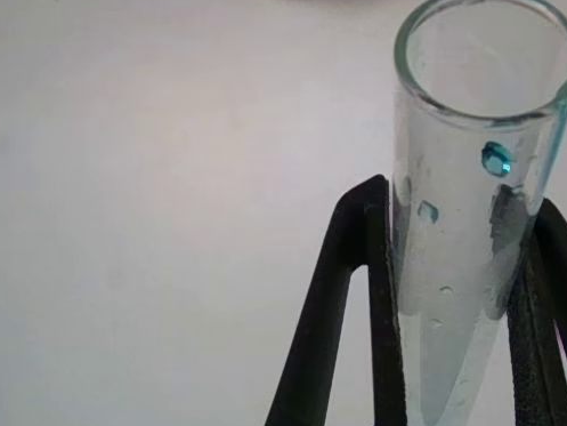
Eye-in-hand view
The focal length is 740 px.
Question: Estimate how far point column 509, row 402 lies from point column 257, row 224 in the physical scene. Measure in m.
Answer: Roughly 0.147 m in a straight line.

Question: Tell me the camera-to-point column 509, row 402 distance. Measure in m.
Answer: About 0.314 m.

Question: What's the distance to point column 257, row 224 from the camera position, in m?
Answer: 0.368 m from the camera.

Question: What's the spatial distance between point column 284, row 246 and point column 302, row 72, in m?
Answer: It's about 0.083 m.

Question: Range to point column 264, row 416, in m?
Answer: About 0.374 m.

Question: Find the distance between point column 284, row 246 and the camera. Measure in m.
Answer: Maybe 0.362 m.

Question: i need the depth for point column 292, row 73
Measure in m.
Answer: Close to 0.353 m.

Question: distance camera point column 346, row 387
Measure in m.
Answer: I'd estimate 0.350 m.

